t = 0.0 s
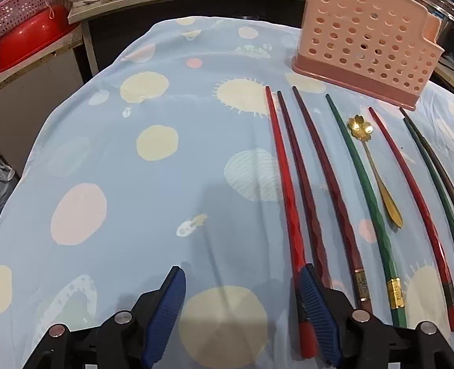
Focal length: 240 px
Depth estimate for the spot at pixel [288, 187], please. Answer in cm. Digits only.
16.0
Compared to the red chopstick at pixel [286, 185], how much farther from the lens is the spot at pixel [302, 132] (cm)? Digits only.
3.9
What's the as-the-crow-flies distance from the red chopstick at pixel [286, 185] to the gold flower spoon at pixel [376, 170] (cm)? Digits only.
8.8
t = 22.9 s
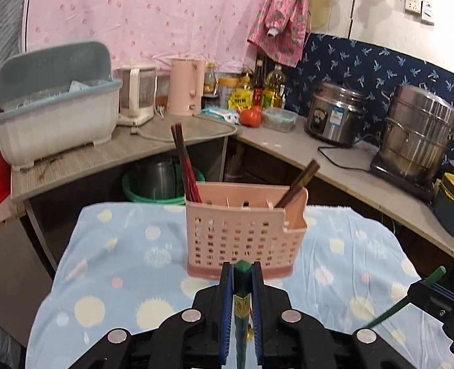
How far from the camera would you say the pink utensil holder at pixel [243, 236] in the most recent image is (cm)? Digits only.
34.3
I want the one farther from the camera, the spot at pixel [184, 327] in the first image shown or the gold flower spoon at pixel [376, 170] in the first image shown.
gold flower spoon at pixel [376, 170] in the first image shown
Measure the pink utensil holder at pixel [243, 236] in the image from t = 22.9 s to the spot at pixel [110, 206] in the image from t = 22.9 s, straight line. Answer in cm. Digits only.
32.0
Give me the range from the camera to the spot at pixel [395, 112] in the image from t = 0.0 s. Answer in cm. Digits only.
24.1
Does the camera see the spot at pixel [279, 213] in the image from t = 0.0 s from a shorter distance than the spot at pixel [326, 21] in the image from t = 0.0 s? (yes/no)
Yes
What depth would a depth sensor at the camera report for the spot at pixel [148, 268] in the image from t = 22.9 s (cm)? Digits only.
38.3
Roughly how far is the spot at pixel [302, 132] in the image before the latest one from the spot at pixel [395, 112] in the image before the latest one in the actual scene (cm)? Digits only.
15.6
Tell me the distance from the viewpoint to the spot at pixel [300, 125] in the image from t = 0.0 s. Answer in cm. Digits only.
20.6
